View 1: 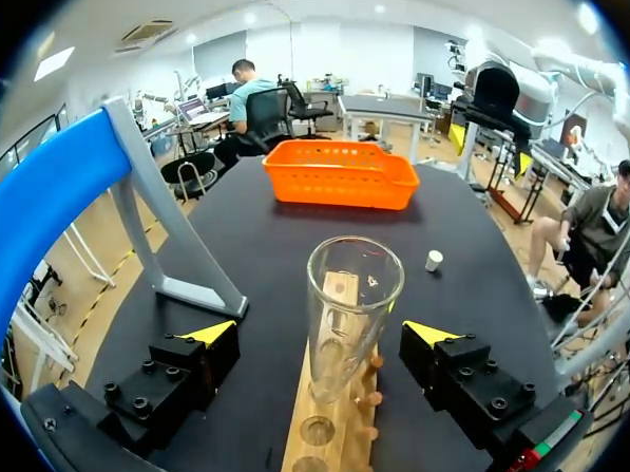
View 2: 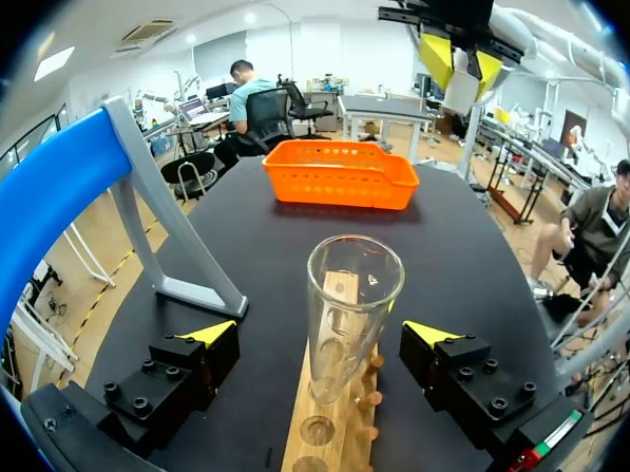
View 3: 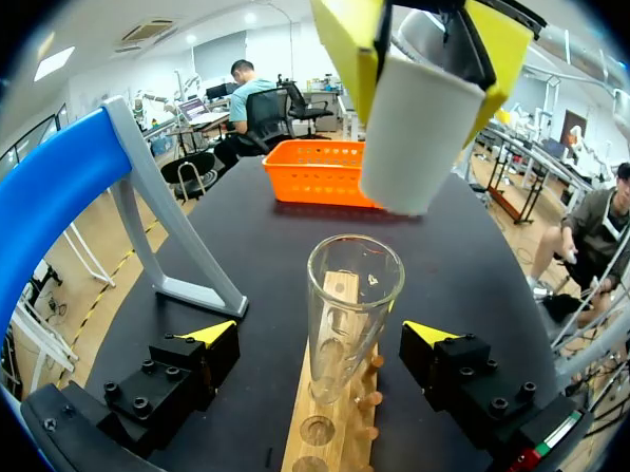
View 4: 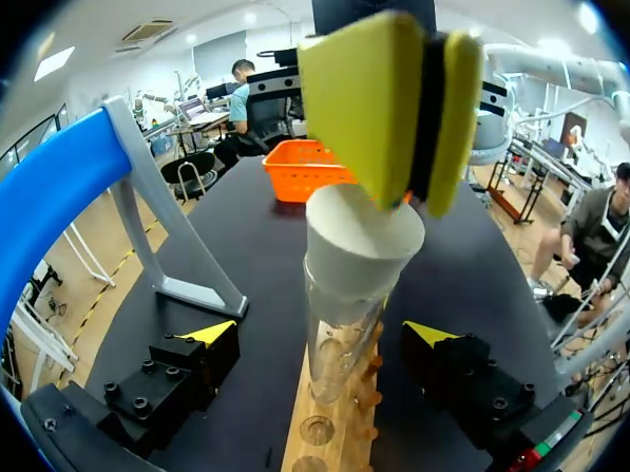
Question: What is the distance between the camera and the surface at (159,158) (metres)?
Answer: 3.44 m.

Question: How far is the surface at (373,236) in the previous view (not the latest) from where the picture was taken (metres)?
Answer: 0.36 m.

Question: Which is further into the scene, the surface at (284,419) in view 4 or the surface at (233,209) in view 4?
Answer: The surface at (233,209) in view 4.

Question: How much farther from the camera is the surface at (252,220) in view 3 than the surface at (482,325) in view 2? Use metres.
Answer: 0.19 m.

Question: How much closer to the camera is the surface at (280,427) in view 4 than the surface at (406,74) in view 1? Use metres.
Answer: 3.51 m.

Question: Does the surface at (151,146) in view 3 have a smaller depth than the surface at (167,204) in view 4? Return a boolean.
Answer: False

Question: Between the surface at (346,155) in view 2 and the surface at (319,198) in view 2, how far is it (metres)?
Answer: 0.14 m.

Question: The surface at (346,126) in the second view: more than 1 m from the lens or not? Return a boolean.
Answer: True

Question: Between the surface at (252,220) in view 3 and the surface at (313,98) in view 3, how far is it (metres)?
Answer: 3.64 m.

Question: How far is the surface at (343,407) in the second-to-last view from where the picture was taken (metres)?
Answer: 0.16 m.

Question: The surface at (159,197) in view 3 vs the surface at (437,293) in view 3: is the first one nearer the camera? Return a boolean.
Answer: True

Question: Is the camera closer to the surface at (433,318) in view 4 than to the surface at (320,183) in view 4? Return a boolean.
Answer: True

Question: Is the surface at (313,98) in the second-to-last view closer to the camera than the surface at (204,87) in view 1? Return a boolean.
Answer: True

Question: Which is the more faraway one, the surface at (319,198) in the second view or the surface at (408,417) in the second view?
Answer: The surface at (319,198) in the second view.

